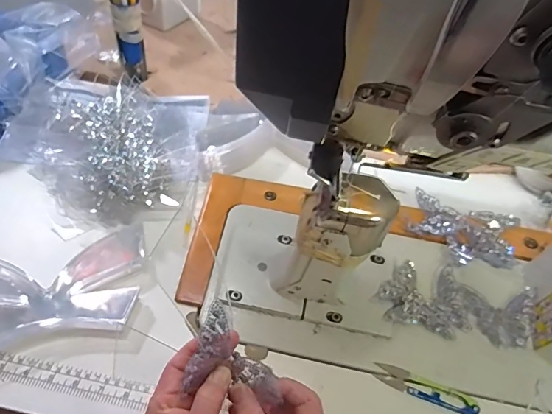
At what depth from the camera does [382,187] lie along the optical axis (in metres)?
0.38

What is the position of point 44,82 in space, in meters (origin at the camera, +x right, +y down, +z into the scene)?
(-0.369, -0.199, 0.677)

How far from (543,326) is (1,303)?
585mm

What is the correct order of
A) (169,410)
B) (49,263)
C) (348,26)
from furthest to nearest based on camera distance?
(49,263), (169,410), (348,26)

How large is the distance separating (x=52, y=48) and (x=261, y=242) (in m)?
0.45

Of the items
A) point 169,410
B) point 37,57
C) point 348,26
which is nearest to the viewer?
point 348,26

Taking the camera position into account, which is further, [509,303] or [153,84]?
[153,84]

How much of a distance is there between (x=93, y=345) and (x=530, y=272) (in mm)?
501

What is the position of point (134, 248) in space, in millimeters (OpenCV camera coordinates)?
(-169, 50, 510)

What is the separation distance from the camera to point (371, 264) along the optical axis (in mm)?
528

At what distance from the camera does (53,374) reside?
1.360 ft

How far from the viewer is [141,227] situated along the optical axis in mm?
533

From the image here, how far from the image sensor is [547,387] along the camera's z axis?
0.47 metres

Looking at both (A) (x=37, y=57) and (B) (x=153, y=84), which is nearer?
(A) (x=37, y=57)

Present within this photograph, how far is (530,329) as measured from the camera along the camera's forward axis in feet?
1.65

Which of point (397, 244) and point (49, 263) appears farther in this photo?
point (397, 244)

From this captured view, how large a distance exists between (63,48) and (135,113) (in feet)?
0.62

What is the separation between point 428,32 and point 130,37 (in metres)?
0.59

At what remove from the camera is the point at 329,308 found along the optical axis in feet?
1.59

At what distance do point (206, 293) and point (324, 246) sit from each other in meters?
0.17

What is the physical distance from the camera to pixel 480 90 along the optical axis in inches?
8.65

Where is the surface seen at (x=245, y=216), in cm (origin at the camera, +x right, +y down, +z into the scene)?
(-4.0, 1.2, 55.6)

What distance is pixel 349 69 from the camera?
0.743 ft
